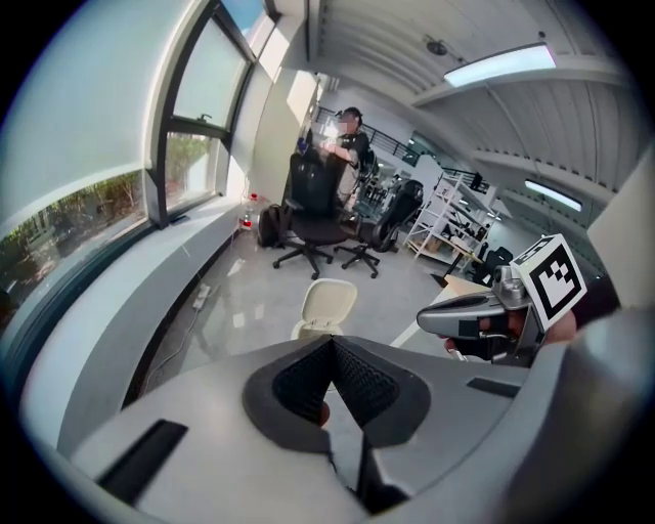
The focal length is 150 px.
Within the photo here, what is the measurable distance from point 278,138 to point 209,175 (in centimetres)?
81.2

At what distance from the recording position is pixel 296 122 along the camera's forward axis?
1154mm

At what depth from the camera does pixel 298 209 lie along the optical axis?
1.07 metres

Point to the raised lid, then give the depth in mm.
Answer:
[330, 303], 585 mm

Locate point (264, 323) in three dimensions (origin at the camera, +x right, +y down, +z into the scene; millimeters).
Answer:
(-414, 420, 908)

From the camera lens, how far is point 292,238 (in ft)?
5.64

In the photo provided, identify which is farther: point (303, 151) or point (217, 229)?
point (303, 151)

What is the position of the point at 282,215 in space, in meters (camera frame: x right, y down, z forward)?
(-0.448, -0.427, 1.446)

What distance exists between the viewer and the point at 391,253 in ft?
8.85

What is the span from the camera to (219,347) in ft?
2.22

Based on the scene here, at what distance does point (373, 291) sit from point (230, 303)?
51.62 inches

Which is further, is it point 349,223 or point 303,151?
point 349,223

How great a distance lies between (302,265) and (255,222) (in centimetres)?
67.7

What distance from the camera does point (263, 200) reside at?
1508 mm

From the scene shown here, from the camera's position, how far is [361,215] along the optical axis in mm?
1554

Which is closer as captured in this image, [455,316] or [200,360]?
[455,316]

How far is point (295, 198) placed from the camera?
135.7 cm

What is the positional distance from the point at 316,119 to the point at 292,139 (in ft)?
17.55
